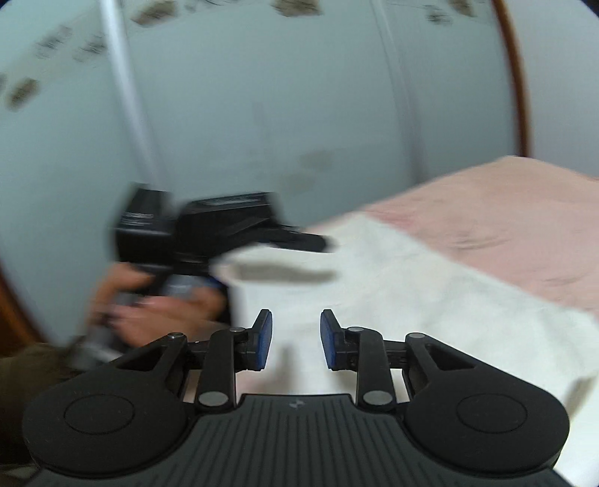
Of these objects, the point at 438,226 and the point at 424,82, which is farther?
the point at 424,82

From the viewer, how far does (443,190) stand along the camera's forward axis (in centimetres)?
39.0

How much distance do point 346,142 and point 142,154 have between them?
0.58m

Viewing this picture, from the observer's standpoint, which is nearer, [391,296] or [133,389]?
[133,389]

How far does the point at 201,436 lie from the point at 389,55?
1008mm

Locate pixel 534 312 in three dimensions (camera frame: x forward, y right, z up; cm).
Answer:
(16.9, 19.9, -4.9)

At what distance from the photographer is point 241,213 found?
0.21 metres

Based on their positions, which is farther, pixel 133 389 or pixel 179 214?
pixel 179 214

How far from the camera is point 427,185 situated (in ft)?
1.36

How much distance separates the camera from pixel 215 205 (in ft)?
0.69

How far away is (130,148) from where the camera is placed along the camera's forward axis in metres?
0.61

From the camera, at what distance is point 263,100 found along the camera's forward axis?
2.185 feet

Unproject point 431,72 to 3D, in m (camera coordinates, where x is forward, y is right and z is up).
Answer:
(0.789, 0.496, 0.670)

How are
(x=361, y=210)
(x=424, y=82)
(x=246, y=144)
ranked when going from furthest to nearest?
(x=424, y=82)
(x=246, y=144)
(x=361, y=210)

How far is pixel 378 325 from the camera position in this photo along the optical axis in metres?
0.21

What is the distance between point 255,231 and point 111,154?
650mm

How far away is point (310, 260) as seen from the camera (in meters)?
0.31

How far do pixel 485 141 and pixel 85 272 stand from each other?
1.66 metres

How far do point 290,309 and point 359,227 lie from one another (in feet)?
0.51

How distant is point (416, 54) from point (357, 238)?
2.884 ft

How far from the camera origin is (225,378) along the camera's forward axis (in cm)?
6.6

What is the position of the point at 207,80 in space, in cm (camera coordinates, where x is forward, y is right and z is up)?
(59.8, -23.3, 44.8)

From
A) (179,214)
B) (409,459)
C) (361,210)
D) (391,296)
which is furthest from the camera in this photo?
(361,210)
